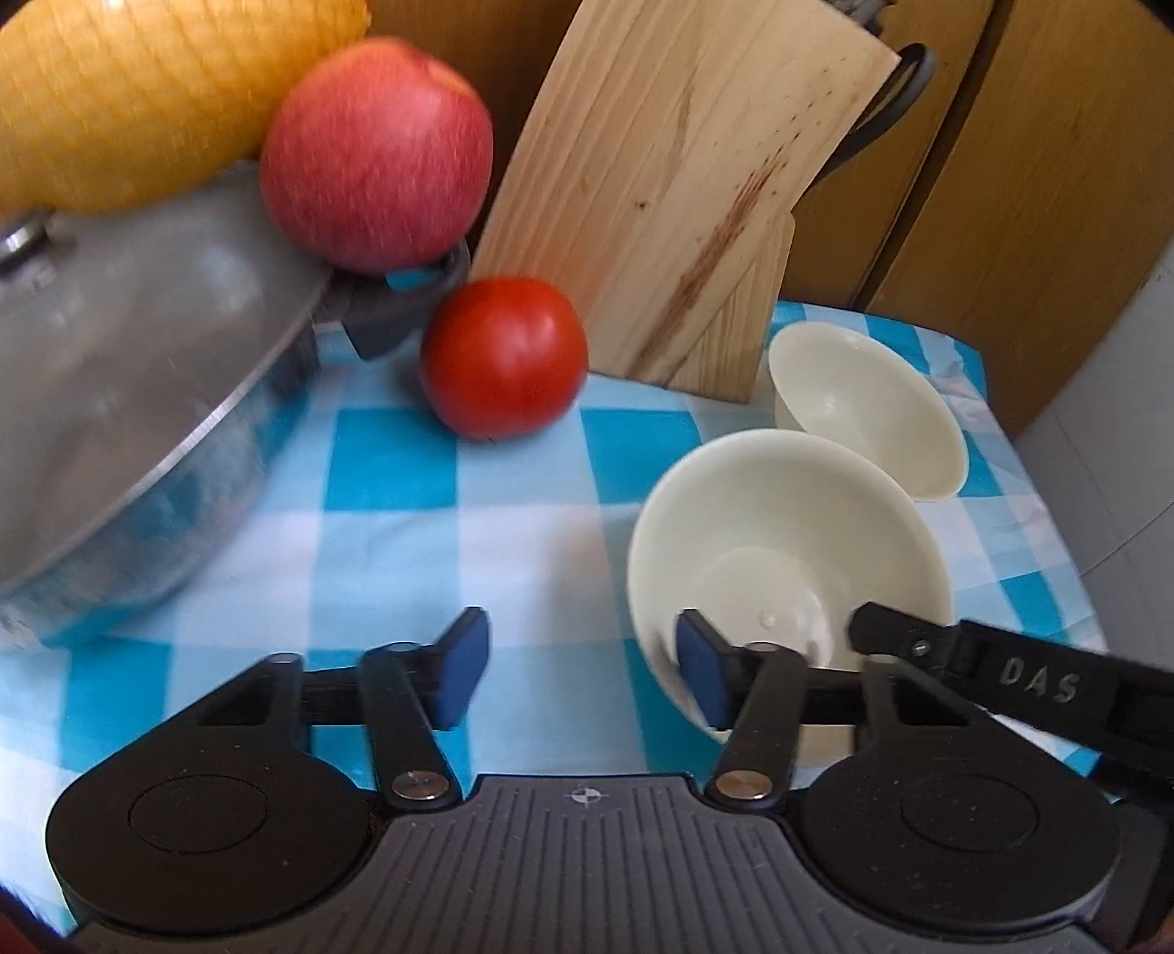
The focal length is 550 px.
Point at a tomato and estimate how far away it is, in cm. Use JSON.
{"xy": [507, 360], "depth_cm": 19.3}
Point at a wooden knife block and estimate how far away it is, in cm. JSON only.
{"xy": [683, 184], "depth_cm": 18.4}
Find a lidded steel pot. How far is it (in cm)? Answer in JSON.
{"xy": [133, 412], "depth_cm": 16.9}
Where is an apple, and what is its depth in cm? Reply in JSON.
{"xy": [375, 155], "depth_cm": 12.3}
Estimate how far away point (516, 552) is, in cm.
20.0
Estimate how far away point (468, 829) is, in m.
0.052
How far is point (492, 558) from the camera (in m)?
0.197
